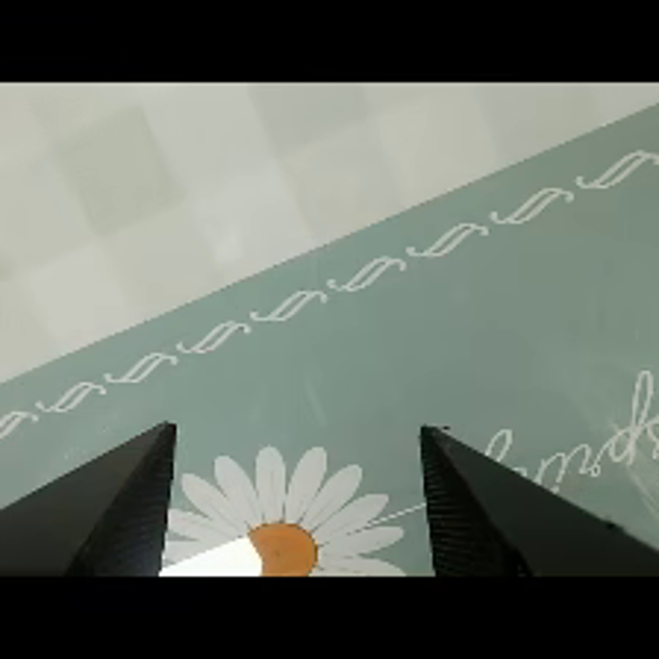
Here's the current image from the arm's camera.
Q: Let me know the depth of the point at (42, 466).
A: 324 millimeters
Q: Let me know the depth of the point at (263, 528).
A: 336 millimeters
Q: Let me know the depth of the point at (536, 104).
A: 266 millimeters
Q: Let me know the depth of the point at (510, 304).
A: 295 millimeters
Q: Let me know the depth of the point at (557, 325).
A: 298 millimeters
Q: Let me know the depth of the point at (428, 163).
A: 274 millimeters
